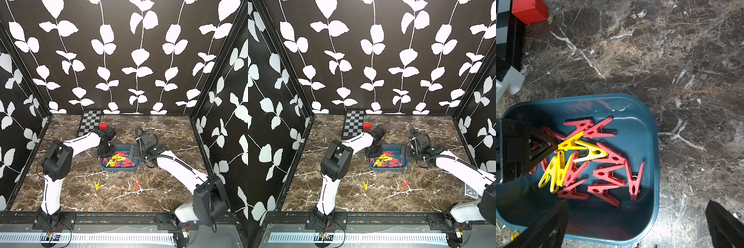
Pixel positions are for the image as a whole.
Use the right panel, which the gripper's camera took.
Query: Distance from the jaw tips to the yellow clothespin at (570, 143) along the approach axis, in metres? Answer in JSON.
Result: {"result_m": 0.138}
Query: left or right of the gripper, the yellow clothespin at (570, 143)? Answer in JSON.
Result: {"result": "left"}
